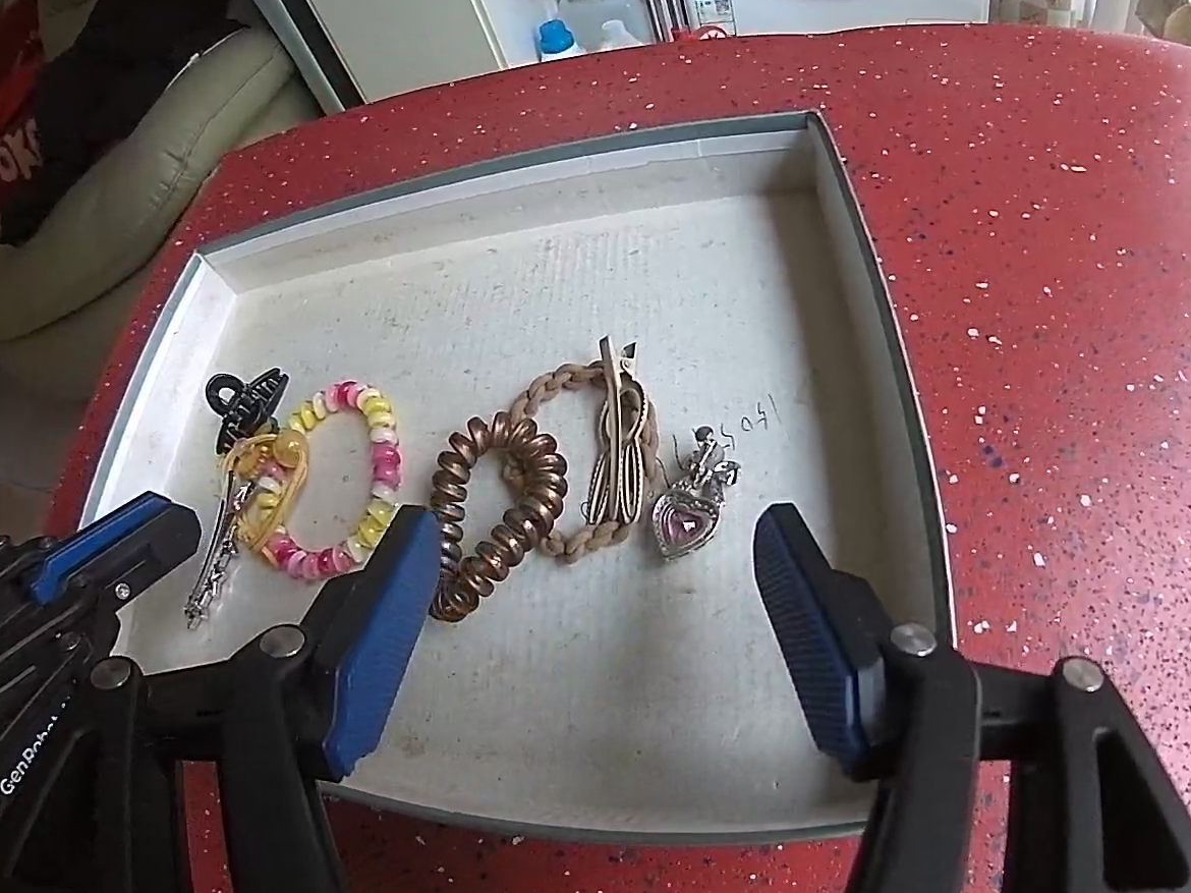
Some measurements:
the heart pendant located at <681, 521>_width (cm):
1.7
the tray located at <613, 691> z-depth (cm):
14.2
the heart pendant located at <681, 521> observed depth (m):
0.158
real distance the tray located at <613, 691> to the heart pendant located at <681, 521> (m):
0.048
